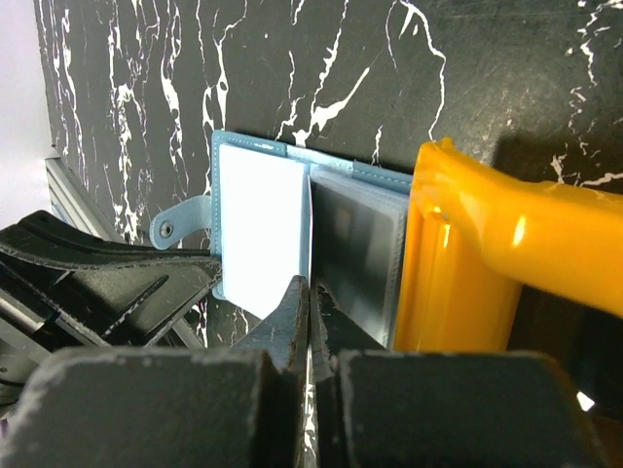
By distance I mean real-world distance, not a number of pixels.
Input: Say how far point (458, 246) is from point (500, 36). A rough figure will do.
Output: 0.07 metres.
Input: Say how far point (296, 239) is from point (297, 283). A rough figure will do.
Output: 0.04 metres.
Input: Say how far point (438, 271) is from point (134, 19). A rough figure will do.
Output: 0.28 metres.
Input: Please determine whether point (296, 239) is closer to the camera than point (500, 36).
Output: No.
Input: What's the camera's distance to point (458, 246)? A rough figure will do.
Output: 0.08 metres.
Input: Work out how far point (297, 283) is from the camera's viewpoint. A rough figure will do.
Output: 0.13 metres.
Input: depth of point (438, 271)
A rough figure will do.
Output: 0.09 metres.
Input: What's the difference between how far point (134, 19) is and how far point (308, 19) is from the camera? A rough figure will do.
Output: 0.11 metres.
